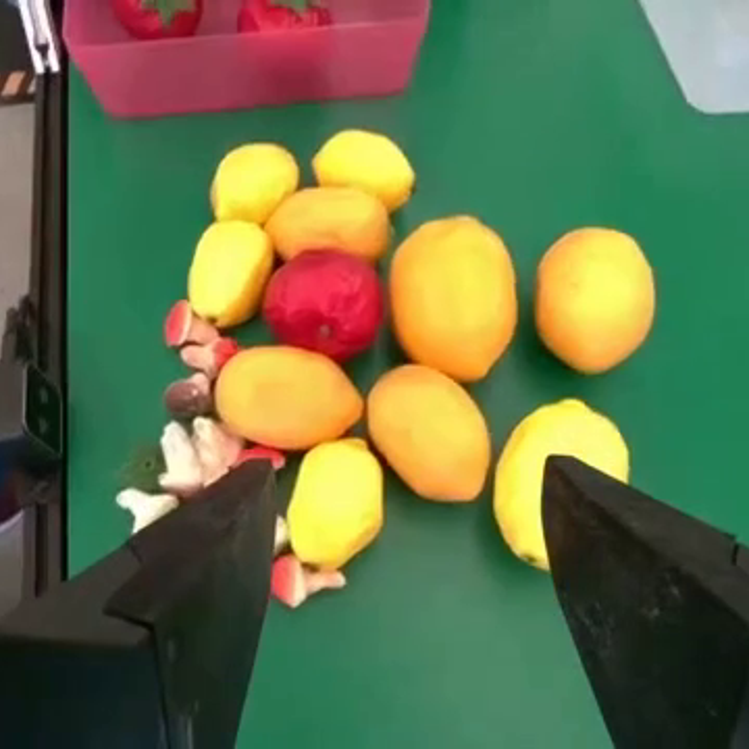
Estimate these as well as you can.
> is the fruit at pixel column 425, row 417 on the gripper's right side
True or false?
true
> Distance the end effector must still advance to draw even with the fruit at pixel column 425, row 417? Report lengths in cm.
23.0
